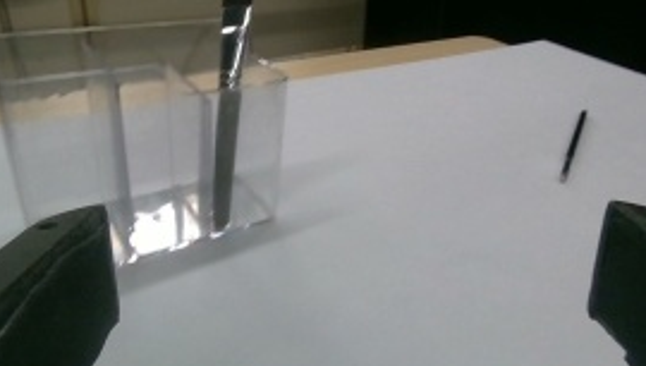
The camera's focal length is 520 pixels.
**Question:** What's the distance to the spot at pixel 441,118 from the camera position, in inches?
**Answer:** I'd say 17.6 in.

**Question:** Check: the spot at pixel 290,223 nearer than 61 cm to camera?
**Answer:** yep

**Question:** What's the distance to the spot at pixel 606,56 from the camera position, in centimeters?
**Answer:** The camera is 113.4 cm from the spot at pixel 606,56.

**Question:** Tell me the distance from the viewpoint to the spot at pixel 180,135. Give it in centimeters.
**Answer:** It's roughly 23.2 cm from the lens.

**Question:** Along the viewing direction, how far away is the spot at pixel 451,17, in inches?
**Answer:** It's roughly 60.3 in from the lens.

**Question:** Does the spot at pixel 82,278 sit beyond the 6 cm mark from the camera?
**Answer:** yep

